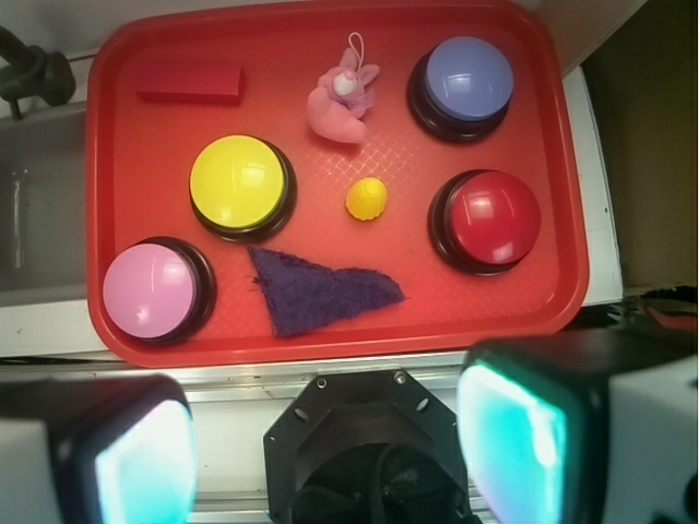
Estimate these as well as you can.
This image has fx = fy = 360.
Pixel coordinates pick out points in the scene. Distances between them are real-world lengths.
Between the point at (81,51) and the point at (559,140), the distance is 48.1 cm.
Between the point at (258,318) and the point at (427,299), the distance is 15.2 cm.
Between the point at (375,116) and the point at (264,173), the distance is 12.1 cm.
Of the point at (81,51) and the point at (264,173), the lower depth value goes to the point at (264,173).
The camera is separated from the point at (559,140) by 31.9 cm.
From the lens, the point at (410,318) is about 32.1 cm away.
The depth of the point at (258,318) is 32.0 cm.
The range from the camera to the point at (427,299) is 32.2 cm.
